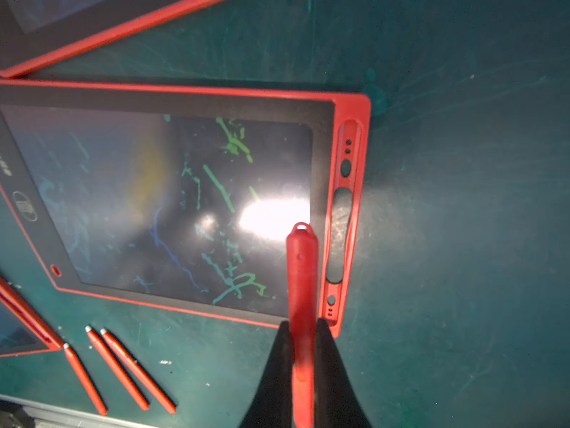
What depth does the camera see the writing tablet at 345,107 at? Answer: 0.100 meters.
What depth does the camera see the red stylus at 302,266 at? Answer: 0.082 meters.
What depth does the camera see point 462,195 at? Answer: 0.108 meters.
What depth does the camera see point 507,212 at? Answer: 0.107 meters.
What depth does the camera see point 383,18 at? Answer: 0.085 meters.
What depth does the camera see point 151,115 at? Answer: 0.122 meters.
